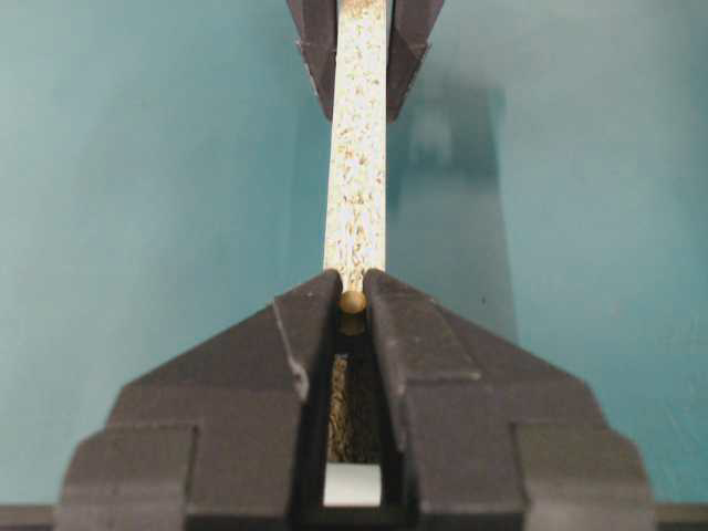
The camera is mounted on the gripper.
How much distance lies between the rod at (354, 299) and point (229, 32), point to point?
Approx. 5.0 inches
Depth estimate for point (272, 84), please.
Approx. 8.8 inches
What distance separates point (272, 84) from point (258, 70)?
Approx. 0.3 inches
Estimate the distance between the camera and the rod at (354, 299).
Approx. 5.8 inches
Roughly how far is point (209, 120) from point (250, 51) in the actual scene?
Approx. 1.1 inches
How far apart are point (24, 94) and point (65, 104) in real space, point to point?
Approx. 0.6 inches
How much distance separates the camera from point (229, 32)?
Approx. 9.2 inches
